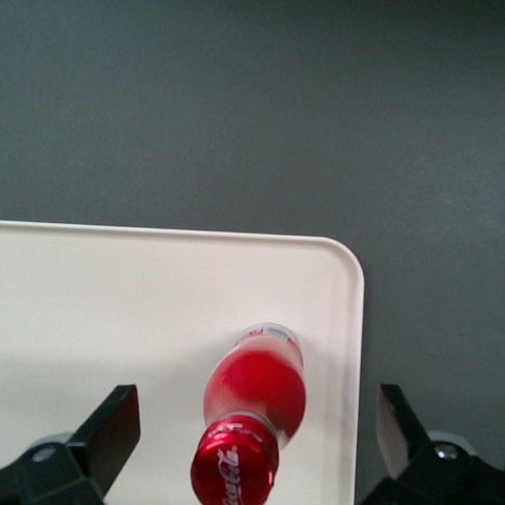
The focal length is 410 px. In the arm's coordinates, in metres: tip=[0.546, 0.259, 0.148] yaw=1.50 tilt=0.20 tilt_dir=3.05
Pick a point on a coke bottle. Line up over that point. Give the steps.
Coke bottle: at (254, 416)
Spot straight below the gripper: (260, 368)
Gap right in the picture ≈ 0.001 m
Gap up in the picture ≈ -0.009 m
Picture right, in the arm's axes = (cos(yaw), sin(yaw)) = (cos(1.50), sin(1.50)) = (0.071, 0.997)
Picture up, in the arm's axes = (-sin(yaw), cos(yaw)) = (-0.997, 0.071)
Move = gap right × picture right + gap up × picture up = 0.001 × (0.071, 0.997) + (-0.009) × (-0.997, 0.071) = (0.009, 0.000) m
Target = tip + move = (0.546, 0.259) + (0.009, 0.000) = (0.555, 0.259) m
Length of the move = √(0.009² + 0.000²) = 0.009 m
Lined up before moving (within 0.02 m)? 0.009 < 0.02, so yes
